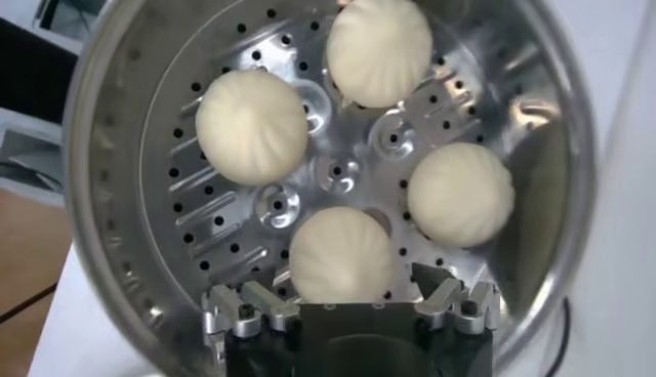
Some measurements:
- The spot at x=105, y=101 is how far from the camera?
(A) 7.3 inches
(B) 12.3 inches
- A
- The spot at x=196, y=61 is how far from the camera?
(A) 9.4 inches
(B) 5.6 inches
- A
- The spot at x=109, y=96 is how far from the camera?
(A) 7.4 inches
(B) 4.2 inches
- A
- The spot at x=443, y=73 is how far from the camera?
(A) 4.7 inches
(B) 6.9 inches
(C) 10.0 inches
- C
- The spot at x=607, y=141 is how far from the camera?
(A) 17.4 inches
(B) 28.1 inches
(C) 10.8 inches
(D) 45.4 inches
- A
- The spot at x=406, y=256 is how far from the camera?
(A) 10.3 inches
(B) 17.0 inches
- A
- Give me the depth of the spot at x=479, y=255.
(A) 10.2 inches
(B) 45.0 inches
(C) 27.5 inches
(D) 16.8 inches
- A
